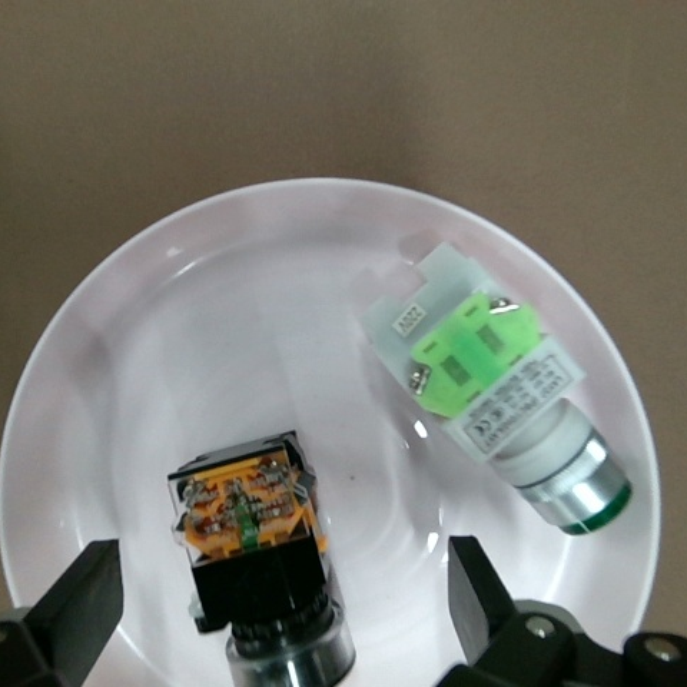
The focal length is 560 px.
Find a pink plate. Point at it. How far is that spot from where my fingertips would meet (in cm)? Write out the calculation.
Where the fingertips would meet: at (284, 547), depth ≈ 16.4 cm
Pink plate: at (119, 317), depth ≈ 16.3 cm
Ahead = object depth - fingertip depth = 16.3 - 16.4 = -0.1 cm
Right of the fingertips ≈ -4.8 cm
Down from the fingertips ≈ -6.8 cm
Distance = sqrt(ahead^2 + right^2 + down^2) = sqrt((-0.1)^2 + (-4.8)^2 + (-6.8)^2) = 8.3 cm
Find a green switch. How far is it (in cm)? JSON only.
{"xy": [497, 391], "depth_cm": 13.9}
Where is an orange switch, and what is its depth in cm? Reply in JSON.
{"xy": [249, 534], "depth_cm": 14.5}
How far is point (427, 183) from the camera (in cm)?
16.7
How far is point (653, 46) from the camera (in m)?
0.162
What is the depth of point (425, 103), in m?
0.165
